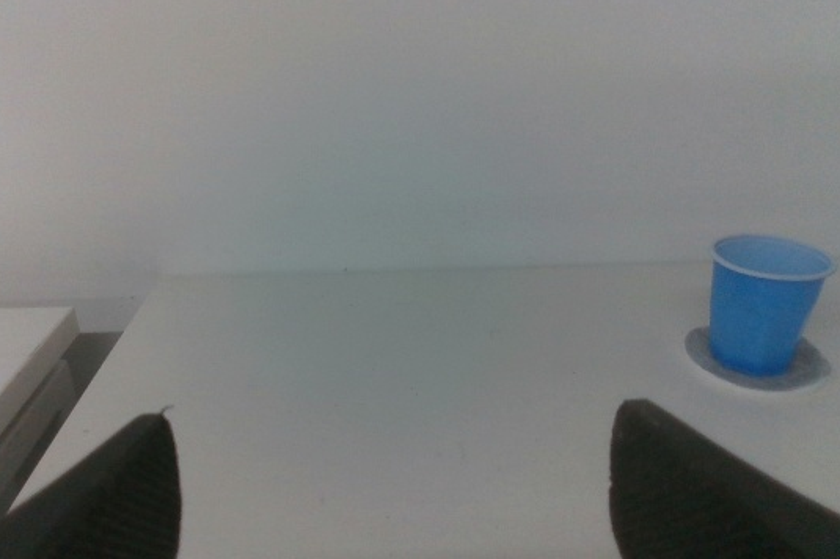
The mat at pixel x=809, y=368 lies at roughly 19 in from the camera.
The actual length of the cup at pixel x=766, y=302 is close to 4 in.
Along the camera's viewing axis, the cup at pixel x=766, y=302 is 17 in out.
